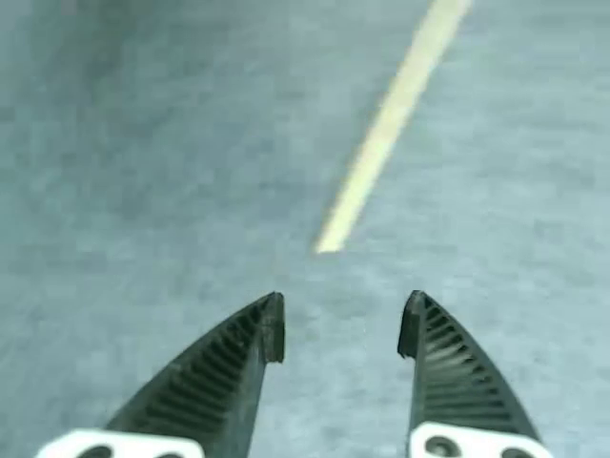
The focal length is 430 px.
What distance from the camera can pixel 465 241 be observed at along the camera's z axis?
183 mm

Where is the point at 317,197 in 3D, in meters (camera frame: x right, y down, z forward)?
(0.001, -0.013, 0.175)

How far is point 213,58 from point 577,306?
186 mm

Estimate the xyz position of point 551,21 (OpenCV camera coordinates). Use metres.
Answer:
(0.102, -0.090, 0.186)

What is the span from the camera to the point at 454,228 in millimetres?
182

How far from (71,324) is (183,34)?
11.9 cm

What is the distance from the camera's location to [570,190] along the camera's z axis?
189 millimetres

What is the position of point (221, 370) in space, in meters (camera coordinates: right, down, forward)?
(-0.021, 0.032, 0.096)

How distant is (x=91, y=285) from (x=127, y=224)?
0.087 feet

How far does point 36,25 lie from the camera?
16.1 centimetres

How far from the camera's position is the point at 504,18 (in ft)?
0.601

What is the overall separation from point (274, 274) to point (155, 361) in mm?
56

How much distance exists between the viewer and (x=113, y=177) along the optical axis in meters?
0.165

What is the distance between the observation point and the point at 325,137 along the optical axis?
17.4 centimetres

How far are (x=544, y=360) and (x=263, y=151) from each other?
0.494 feet

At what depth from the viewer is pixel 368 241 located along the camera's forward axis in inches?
7.01

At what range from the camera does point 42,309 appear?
0.162 meters

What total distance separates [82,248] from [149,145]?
47 mm
